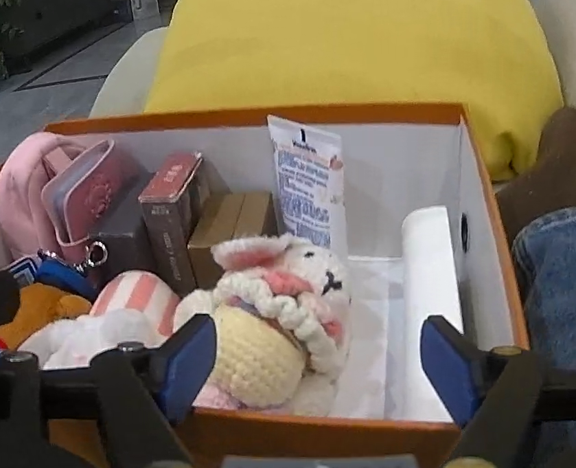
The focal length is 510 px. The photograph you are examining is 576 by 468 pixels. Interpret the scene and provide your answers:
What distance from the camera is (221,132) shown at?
0.31 m

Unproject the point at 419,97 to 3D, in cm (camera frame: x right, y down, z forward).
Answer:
(10.9, -11.3, 40.4)

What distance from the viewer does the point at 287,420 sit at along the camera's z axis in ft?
0.43

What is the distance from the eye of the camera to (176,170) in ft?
1.03

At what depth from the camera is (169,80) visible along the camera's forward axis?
478mm

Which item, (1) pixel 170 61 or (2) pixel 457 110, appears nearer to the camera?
(2) pixel 457 110

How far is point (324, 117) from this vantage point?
0.29 meters

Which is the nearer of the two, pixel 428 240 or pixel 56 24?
pixel 428 240

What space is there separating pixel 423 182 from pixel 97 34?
3.79 meters

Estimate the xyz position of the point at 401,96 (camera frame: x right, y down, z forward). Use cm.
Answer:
(9.4, -11.3, 40.7)

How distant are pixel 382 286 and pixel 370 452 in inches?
7.42

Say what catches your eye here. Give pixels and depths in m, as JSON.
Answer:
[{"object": "crocheted rabbit", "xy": [281, 317], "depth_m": 0.186}, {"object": "white roll", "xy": [432, 282], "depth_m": 0.226}]

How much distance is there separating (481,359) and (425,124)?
20.7 cm

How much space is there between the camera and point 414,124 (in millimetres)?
280

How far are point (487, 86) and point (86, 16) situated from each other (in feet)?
11.85

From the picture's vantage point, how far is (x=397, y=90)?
1.343 feet

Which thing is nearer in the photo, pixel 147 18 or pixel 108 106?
pixel 108 106

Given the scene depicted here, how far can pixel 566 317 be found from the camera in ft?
0.69
